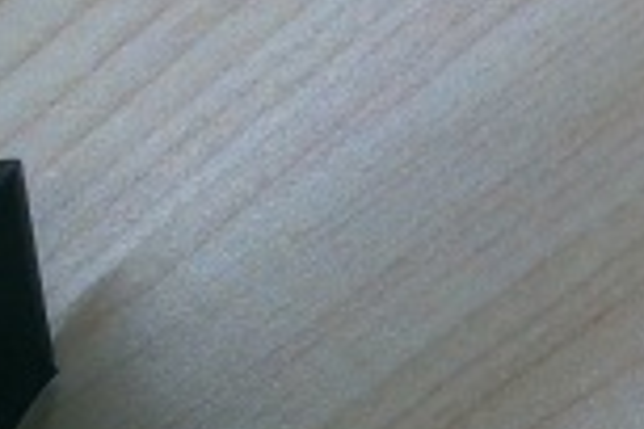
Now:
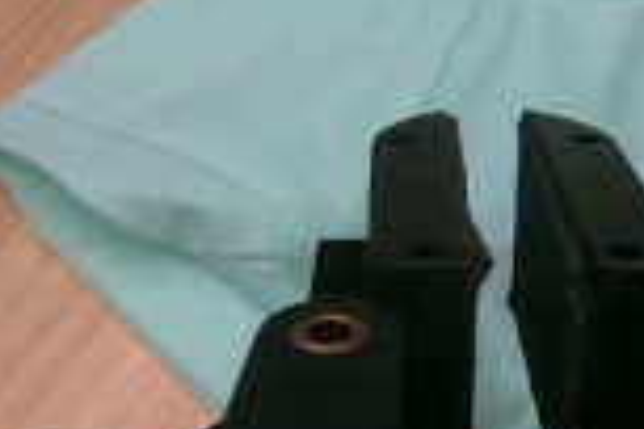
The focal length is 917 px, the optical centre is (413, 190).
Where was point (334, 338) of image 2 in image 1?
on the gripper
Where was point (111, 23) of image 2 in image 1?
out of view
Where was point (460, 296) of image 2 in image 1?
on the gripper
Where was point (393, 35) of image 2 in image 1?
out of view
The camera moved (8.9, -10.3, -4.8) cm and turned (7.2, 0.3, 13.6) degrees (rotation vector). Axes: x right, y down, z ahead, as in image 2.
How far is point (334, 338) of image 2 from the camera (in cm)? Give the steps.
Same point in image 1: it moves with the camera, so can't triangulate
Depth ~ 7.8 cm
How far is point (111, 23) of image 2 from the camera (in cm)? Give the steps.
Same point in image 1: out of view, so can't triangulate
Depth ~ 24.5 cm
